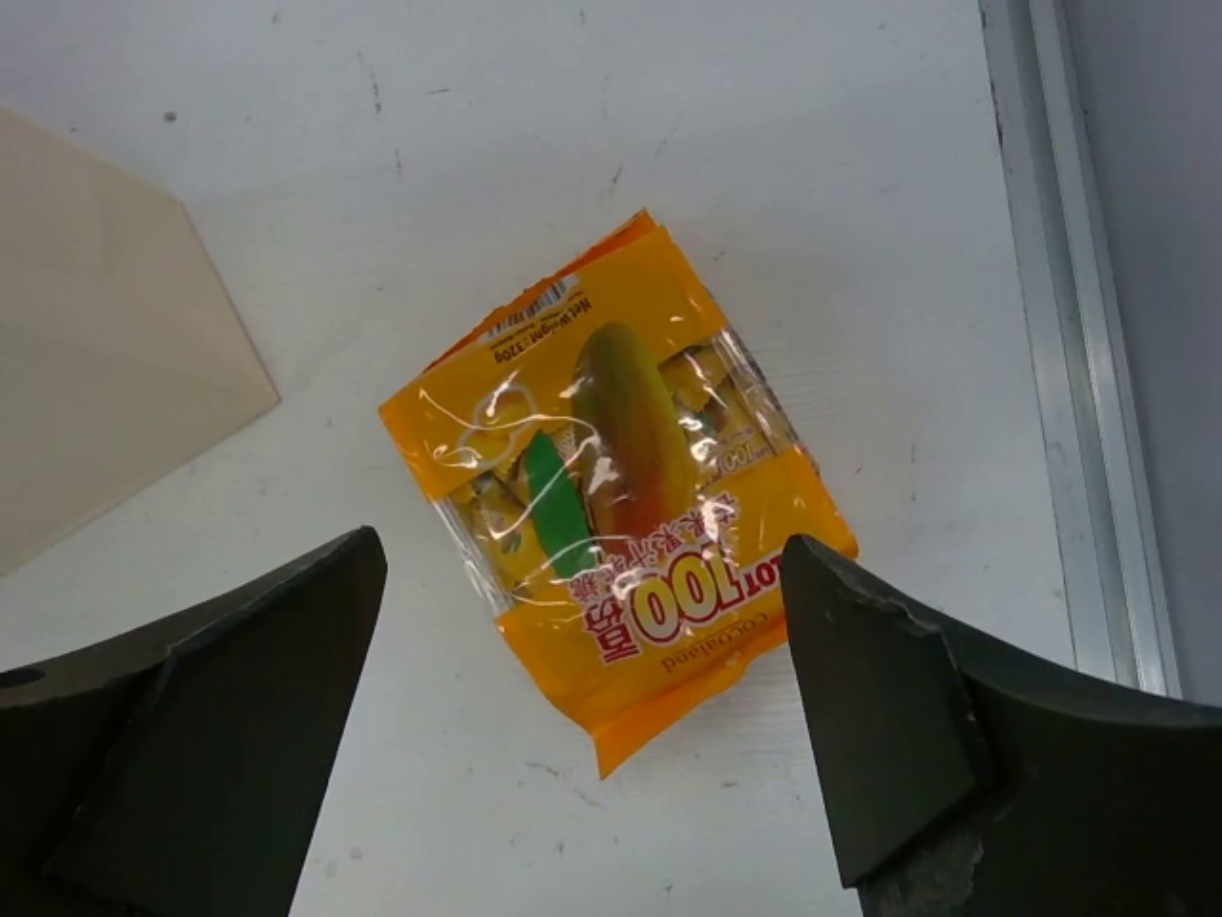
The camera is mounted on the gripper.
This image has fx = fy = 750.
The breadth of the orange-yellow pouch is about 128 millimeters.
